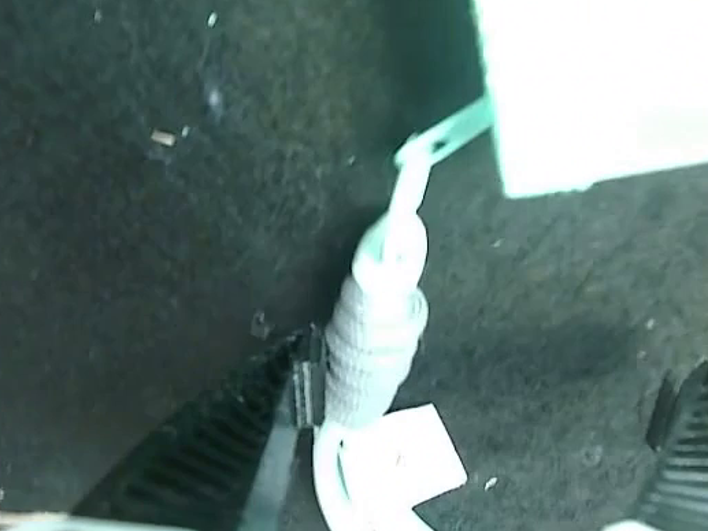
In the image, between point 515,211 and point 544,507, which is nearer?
point 515,211

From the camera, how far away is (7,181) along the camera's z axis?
0.127 meters

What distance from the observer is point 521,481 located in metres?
0.167

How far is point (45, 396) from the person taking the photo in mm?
161

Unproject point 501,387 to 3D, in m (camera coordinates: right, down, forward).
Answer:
(0.035, 0.029, 0.151)

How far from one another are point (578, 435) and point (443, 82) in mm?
96

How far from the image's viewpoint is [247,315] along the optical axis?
5.55 inches

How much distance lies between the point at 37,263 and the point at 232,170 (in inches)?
1.99

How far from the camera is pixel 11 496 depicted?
183 millimetres

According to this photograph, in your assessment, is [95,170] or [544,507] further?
[544,507]

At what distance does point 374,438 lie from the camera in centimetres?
16.1

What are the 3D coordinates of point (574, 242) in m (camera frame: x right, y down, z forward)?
(0.045, -0.005, 0.129)

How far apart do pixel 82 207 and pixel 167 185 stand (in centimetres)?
1.9

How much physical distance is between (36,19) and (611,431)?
6.08 inches

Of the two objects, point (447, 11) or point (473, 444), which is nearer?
point (447, 11)

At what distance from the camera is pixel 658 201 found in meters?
0.123

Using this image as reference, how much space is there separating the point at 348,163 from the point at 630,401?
0.089 metres

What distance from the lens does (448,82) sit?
113mm

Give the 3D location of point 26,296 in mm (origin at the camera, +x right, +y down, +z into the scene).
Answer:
(-75, 7, 143)

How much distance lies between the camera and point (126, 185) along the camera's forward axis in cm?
12.6
